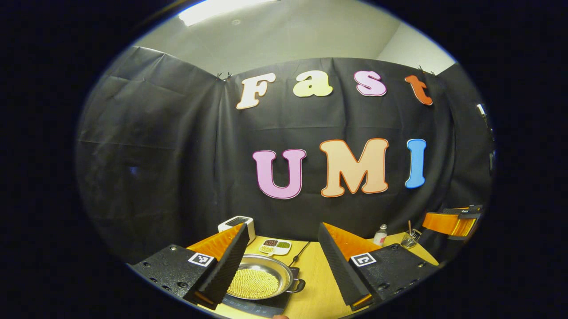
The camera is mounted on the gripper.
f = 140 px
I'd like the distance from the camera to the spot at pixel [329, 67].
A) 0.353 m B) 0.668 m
B)
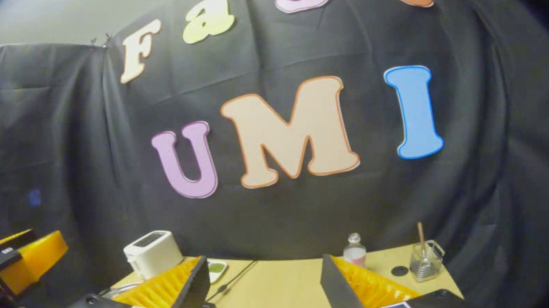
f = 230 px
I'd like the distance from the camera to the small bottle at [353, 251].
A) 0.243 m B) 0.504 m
B)
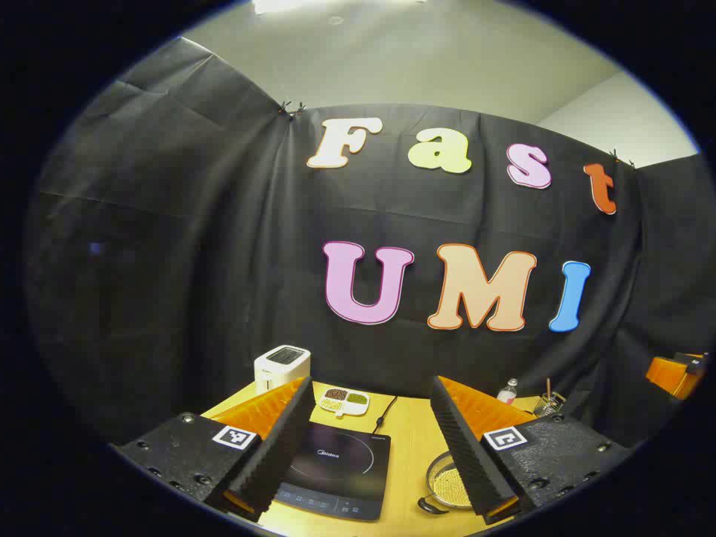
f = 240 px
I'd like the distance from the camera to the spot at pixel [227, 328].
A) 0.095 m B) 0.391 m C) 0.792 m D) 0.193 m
C)
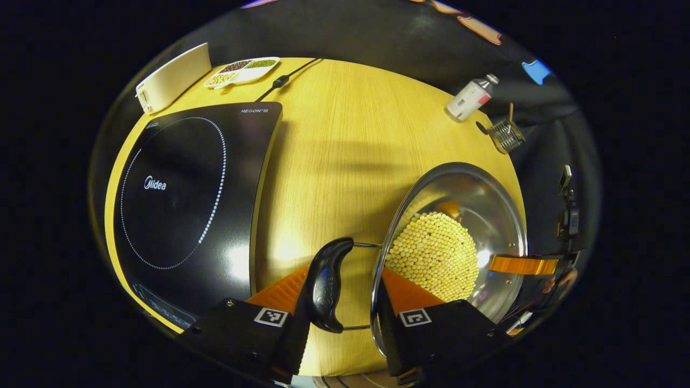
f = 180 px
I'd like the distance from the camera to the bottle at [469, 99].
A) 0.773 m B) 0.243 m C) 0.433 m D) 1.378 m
B)
